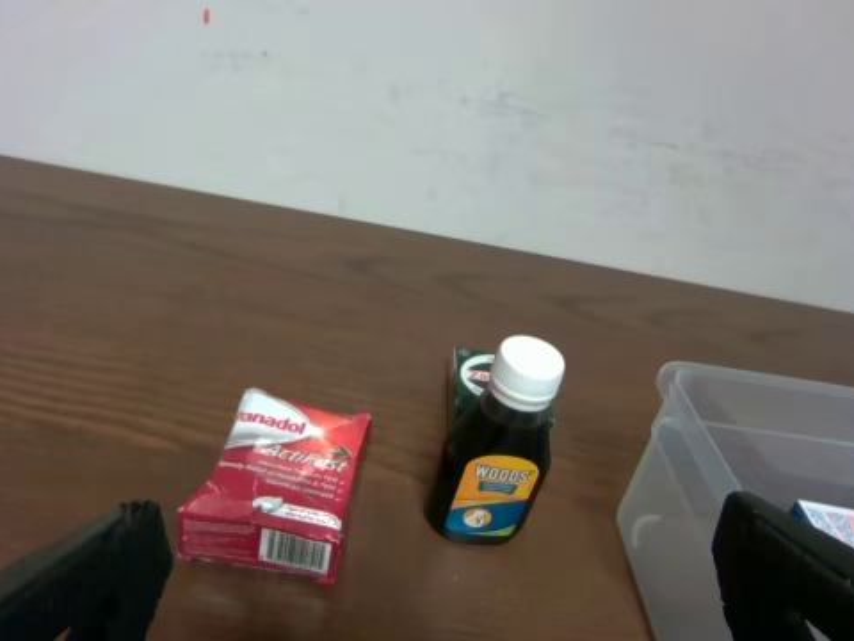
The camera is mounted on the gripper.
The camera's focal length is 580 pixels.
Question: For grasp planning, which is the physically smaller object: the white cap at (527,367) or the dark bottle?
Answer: The white cap

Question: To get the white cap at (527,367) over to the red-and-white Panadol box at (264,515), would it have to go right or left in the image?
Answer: Left

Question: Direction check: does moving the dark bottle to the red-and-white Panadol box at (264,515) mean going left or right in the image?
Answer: Left

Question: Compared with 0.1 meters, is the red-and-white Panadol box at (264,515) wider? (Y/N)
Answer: N

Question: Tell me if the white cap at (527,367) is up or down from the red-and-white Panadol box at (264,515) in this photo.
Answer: Up

